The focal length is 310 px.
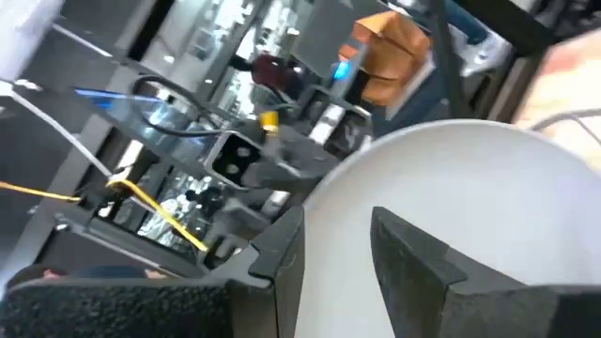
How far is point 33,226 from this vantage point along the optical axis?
2442 mm

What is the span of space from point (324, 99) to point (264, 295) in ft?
0.715

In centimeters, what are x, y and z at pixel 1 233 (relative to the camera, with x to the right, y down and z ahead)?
(-240.4, 49.0, 240.1)

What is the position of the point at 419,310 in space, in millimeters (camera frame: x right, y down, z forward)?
(27, 32, 70)

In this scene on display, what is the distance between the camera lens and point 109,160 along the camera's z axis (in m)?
2.514

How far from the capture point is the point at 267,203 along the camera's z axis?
0.836ft

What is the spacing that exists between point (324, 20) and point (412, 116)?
2.218 ft

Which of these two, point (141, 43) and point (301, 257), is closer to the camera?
point (301, 257)

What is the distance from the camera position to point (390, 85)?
1.459 meters

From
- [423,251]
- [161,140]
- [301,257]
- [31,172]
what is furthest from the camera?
[31,172]

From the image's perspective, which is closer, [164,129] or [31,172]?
[164,129]

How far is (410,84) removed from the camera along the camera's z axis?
138.3cm

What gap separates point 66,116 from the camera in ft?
7.966

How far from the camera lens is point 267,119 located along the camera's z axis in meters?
0.276

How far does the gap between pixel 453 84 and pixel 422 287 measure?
461 millimetres

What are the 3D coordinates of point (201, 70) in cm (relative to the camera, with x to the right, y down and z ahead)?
(-93.4, -93.0, 278.5)

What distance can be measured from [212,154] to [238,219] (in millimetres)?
93

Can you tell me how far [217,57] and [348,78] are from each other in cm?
230.7

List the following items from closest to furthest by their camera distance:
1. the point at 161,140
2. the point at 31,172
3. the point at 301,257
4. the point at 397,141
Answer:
the point at 301,257 → the point at 397,141 → the point at 161,140 → the point at 31,172

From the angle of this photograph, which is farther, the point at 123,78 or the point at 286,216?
the point at 123,78

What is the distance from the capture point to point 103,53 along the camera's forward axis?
2.462 meters

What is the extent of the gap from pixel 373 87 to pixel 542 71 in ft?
3.419

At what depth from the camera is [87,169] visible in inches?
97.52
